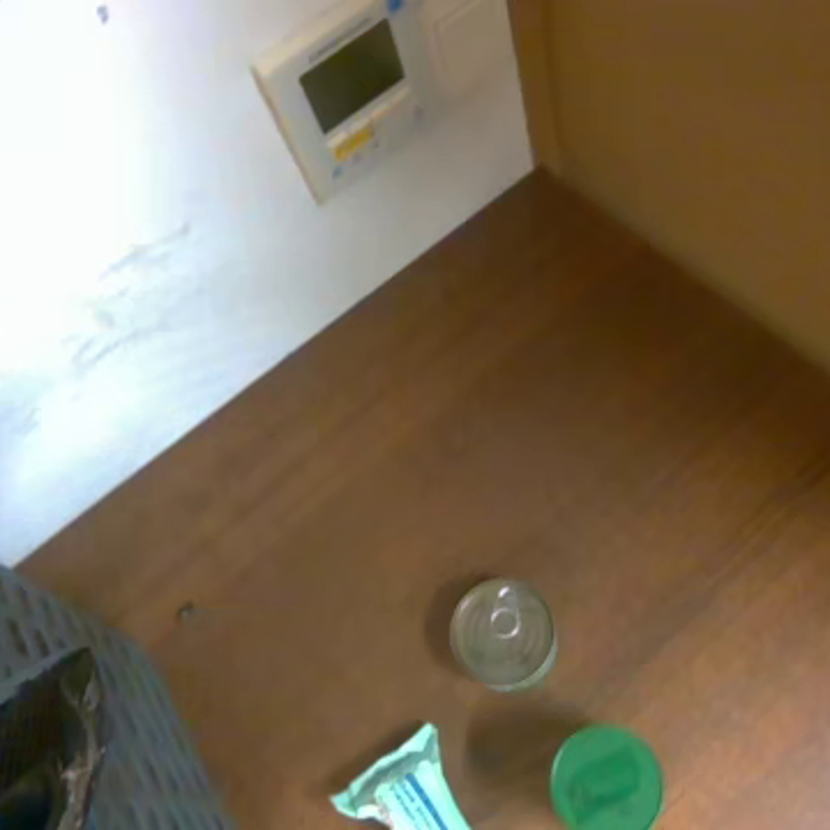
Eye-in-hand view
* **fingertip plane to the green-lidded jar at x=607, y=782:** 9 inches
* **lateral correction for the green-lidded jar at x=607, y=782:** Right
